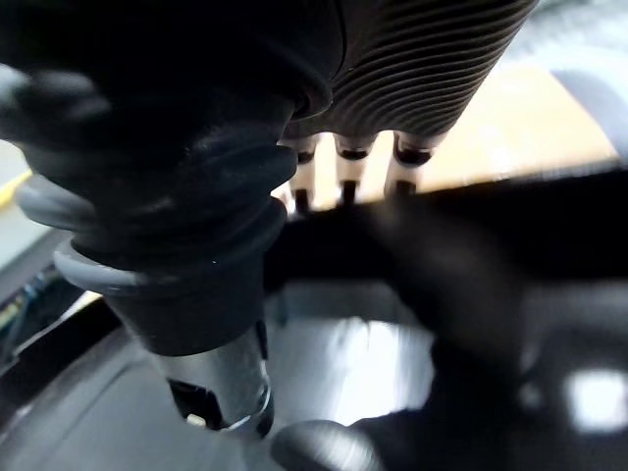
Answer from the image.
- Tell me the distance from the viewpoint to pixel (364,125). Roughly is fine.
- 10 centimeters
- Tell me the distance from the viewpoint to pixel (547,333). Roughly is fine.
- 12 centimeters
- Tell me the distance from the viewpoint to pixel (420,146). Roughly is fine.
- 12 centimeters
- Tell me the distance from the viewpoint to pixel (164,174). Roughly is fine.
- 5 centimeters
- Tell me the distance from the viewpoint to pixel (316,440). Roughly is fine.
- 11 centimeters
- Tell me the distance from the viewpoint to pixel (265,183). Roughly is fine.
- 7 centimeters
